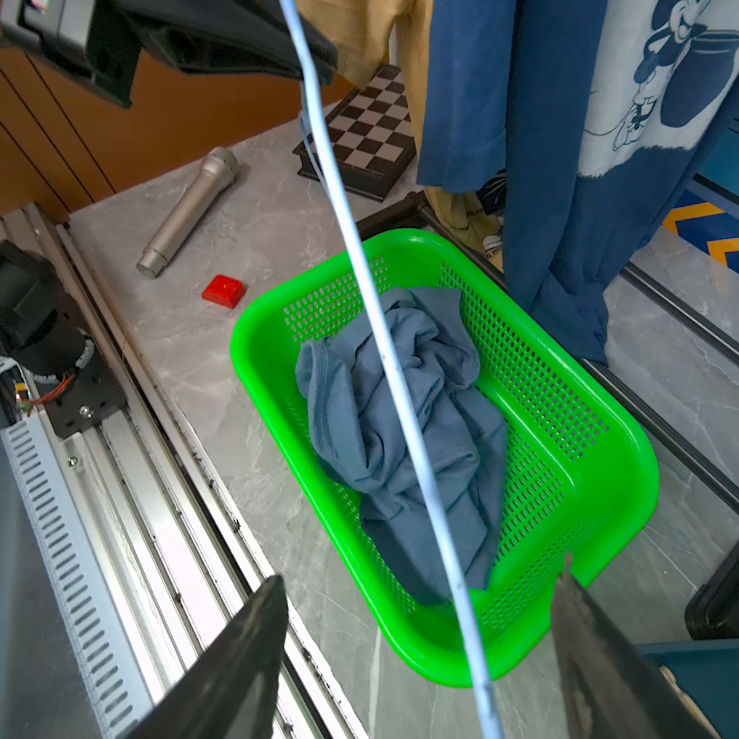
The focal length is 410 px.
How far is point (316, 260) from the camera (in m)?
0.595
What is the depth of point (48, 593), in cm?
38.1
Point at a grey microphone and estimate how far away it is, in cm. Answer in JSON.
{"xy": [217, 173], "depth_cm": 63.2}
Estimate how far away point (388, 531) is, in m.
0.384
